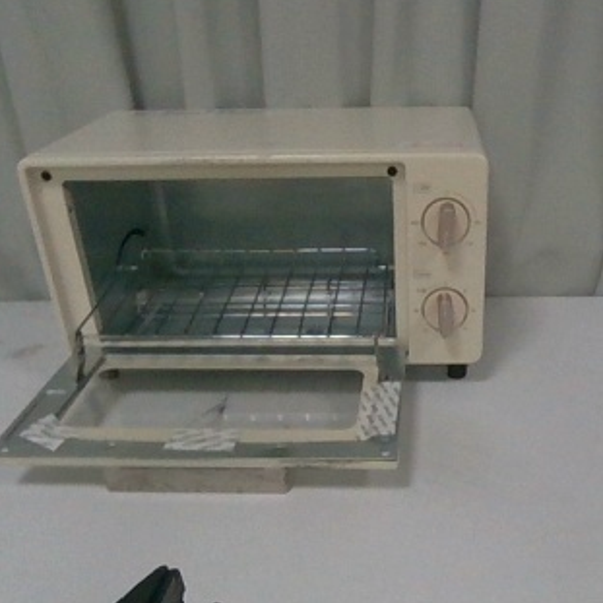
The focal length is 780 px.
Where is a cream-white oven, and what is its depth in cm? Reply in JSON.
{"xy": [253, 268], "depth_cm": 77.7}
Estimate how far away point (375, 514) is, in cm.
52.6
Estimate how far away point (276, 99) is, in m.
0.705
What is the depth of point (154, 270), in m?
0.762
